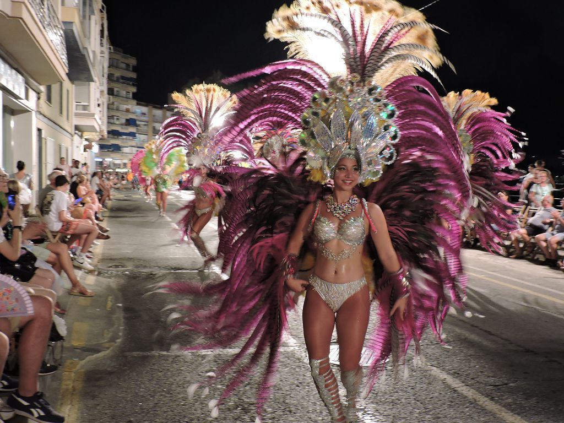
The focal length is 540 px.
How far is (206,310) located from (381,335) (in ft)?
4.27

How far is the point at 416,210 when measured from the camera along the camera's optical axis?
3525 mm

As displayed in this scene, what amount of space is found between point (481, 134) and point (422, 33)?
426 centimetres

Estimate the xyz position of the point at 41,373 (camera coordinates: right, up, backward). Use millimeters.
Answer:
(-1806, -1214, -4023)

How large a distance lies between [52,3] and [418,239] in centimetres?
1498

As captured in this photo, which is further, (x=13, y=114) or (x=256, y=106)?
(x=13, y=114)

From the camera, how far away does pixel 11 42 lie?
1175 centimetres

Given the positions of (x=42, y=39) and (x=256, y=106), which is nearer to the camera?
(x=256, y=106)

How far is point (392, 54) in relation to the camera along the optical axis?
3.61 metres

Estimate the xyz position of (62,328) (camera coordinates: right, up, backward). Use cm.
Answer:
(-181, -97, -442)

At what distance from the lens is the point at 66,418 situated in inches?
135

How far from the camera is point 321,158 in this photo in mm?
3336

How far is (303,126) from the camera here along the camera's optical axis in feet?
11.7

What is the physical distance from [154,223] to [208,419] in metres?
13.7

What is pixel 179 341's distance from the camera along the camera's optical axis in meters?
5.09

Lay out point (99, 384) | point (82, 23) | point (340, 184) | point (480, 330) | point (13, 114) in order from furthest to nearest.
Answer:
1. point (82, 23)
2. point (13, 114)
3. point (480, 330)
4. point (99, 384)
5. point (340, 184)

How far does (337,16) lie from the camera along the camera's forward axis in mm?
3643

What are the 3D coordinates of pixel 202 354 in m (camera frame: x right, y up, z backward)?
(-0.70, -1.26, -4.73)

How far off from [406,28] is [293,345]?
2.98 m

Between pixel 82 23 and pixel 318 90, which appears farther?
pixel 82 23

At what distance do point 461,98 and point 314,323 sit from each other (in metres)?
5.83

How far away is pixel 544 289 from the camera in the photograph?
824 centimetres

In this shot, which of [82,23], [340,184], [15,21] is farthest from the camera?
[82,23]
